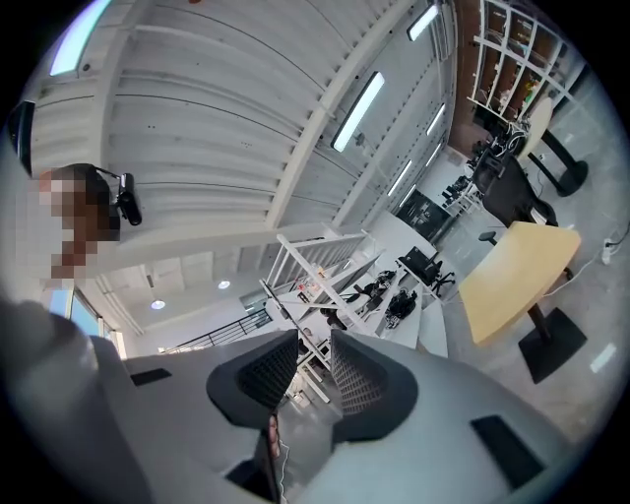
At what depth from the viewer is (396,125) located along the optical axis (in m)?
2.195

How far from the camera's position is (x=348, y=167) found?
2446mm

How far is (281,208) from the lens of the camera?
6.316ft

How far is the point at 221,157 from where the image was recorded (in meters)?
1.150

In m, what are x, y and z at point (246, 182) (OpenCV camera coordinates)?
(-0.787, -0.845, 1.534)

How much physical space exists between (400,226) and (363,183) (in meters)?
2.668

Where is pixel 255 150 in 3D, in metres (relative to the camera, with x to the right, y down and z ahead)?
(-0.624, -1.112, 1.316)

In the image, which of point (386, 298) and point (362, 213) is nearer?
point (386, 298)

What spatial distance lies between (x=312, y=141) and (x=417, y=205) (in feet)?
15.723

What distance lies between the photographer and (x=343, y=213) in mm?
3316

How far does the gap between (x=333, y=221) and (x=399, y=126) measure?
2.533 meters

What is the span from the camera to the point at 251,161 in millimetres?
1389

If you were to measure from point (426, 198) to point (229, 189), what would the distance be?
572.7 centimetres

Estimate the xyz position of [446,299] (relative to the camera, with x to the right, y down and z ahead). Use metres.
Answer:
(2.501, 0.837, 2.231)

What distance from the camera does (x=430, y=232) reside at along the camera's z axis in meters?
4.397

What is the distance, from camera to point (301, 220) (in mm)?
2699

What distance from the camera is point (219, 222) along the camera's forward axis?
1.647 meters

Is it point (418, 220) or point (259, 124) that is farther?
point (418, 220)

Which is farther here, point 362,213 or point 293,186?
point 362,213

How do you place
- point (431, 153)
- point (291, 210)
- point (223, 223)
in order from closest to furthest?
point (223, 223) < point (291, 210) < point (431, 153)

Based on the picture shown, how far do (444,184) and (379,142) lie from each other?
11.305 ft

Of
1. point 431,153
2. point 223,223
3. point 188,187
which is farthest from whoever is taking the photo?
point 431,153

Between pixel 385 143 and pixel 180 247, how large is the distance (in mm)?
3765
